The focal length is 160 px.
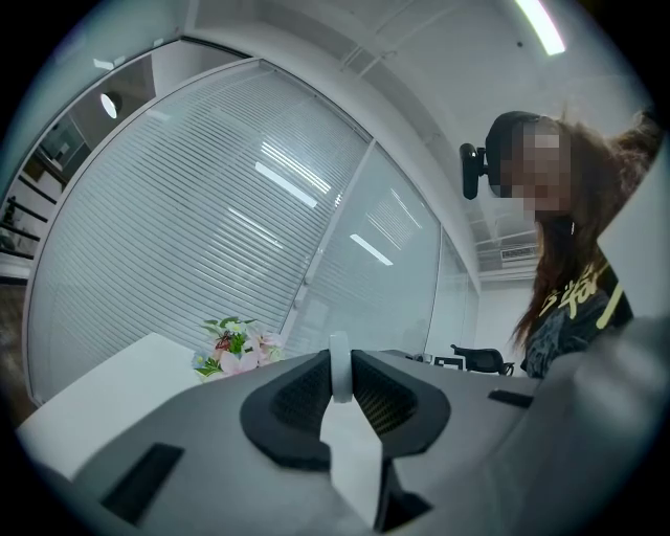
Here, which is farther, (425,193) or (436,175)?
(436,175)

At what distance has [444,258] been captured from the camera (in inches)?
54.89

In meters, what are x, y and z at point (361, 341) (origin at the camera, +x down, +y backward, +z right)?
(0.367, -0.752, 0.131)

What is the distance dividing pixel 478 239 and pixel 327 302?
10.383ft

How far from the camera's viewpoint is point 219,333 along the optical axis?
0.257m

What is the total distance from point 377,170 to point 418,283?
853 mm

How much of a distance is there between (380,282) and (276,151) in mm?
862

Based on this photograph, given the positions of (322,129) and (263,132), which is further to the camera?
(322,129)

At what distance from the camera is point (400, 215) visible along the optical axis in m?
1.045

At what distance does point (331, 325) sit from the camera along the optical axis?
673 mm

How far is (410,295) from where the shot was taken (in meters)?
1.007

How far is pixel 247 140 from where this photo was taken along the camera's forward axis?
21.84 inches

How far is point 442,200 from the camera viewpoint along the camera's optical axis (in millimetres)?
1533

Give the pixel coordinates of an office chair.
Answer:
(477,359)

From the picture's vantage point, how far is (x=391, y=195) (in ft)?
3.325

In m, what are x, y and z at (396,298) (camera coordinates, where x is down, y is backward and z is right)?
(0.182, -0.923, 0.370)

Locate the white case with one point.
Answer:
(337, 375)

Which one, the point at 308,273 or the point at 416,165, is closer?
the point at 308,273

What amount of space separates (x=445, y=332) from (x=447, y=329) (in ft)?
0.208
